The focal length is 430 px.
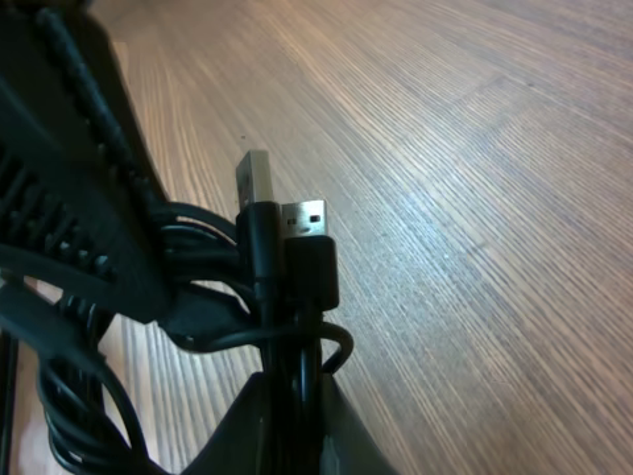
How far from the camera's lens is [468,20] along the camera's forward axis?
0.342m

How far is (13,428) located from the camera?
0.319m

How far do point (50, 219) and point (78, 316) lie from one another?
0.100 feet

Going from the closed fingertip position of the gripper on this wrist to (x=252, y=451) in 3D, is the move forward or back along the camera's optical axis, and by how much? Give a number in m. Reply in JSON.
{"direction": "back", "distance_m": 0.030}

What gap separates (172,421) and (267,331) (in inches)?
8.25

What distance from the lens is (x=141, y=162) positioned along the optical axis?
11.4 cm

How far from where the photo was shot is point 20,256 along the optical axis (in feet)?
0.346

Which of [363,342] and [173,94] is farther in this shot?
[173,94]

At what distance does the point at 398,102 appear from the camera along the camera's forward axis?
327 mm

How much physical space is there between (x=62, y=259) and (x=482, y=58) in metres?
0.309

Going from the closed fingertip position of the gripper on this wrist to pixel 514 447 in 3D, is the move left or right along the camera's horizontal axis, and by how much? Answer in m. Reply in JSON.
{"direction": "right", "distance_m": 0.092}

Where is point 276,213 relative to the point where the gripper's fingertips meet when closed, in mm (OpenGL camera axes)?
(-4, 40, -8)

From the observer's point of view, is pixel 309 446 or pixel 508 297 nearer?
pixel 309 446

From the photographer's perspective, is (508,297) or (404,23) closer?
(508,297)

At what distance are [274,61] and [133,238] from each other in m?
0.371

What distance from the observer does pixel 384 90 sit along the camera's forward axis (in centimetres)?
34.0

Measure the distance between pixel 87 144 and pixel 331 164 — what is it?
237mm

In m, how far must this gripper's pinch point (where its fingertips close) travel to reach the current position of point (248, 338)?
0.016

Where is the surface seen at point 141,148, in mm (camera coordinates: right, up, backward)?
(-49, 25, -117)

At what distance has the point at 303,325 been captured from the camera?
0.096m

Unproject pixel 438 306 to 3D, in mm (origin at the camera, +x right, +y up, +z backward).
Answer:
(66, -38, -235)

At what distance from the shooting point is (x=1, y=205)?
10.1 centimetres

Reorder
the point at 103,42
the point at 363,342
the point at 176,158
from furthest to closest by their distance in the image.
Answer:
the point at 176,158
the point at 363,342
the point at 103,42

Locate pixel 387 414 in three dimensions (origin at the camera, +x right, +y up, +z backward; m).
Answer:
(0.035, -0.090, -0.217)

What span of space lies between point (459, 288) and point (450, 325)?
0.022 metres

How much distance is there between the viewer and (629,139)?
240mm

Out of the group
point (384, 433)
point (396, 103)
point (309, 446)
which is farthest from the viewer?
point (396, 103)
